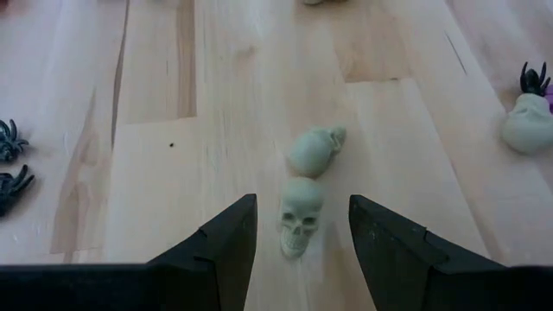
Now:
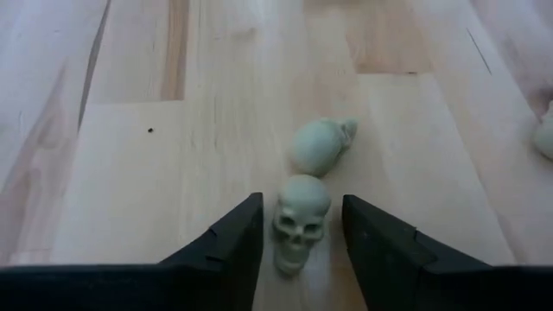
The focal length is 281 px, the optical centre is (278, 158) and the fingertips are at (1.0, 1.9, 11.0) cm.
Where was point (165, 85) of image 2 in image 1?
[180, 103]
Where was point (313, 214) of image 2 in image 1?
[309, 209]
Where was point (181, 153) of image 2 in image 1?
[198, 163]
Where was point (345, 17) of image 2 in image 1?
[333, 30]
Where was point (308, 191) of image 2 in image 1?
[304, 190]
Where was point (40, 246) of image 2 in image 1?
[93, 245]
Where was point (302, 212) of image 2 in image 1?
[300, 208]
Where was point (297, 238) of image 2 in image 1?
[297, 230]
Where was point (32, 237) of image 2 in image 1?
[86, 238]
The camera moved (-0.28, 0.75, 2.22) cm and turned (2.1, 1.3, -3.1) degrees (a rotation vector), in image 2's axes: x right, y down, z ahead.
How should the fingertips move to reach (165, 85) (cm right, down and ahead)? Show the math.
In image 1: (180, 103)
Lens distortion: small
Without the rotation = (180, 103) rotated by (-2.1, -1.3, 3.1) degrees = (176, 108)
Disparity in y = 108 - 85 = 23 px
Pixels from centre = 108 - 158 = -50 px
Depth = (focal length * move down - pixels from centre * move ahead) / disparity = (281 * 0.75 - (-50) * 2.22) / 23 = (210.75 - (-111)) / 23 = 321.75 / 23 = 14.0 cm
Right of the camera = (x - centre x) * depth / focal length = (165 - 278) * 14.0 / 281 = -5.6 cm
Down from the camera = (y - centre y) * depth / focal length = (85 - 158) * 14.0 / 281 = -3.6 cm
From the fingertips = (right, down, depth) - fingertips = (-5.6, -3.6, 14.0) - (1.0, 1.9, 11.0) = (-6.6, -5.5, 3.0) cm
If I closed now, would that point be between the fingertips? no
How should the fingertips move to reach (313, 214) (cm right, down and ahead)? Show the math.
In image 1: (309, 209)
Lens distortion: small
Without the rotation = (309, 209) rotated by (-2.1, -1.3, 3.1) degrees = (300, 221)
Disparity in x = 300 - 313 = -13 px
Pixels from centre = 300 - 278 = 22 px
Depth = (focal length * move right - pixels from centre * move ahead) / disparity = (281 * (-0.28) - 22 * 2.22) / (-13) = (-78.68 - 48.84) / (-13) = -127.52 / (-13) = 9.8 cm
Right of the camera = (x - centre x) * depth / focal length = (313 - 278) * 9.8 / 281 = 1.2 cm
Down from the camera = (y - centre y) * depth / focal length = (214 - 158) * 9.8 / 281 = 2.0 cm
From the fingertips = (right, down, depth) - fingertips = (1.2, 2.0, 9.8) - (1.0, 1.9, 11.0) = (0.2, 0.1, -1.2) cm
If I closed now, would that point be between the fingertips? yes
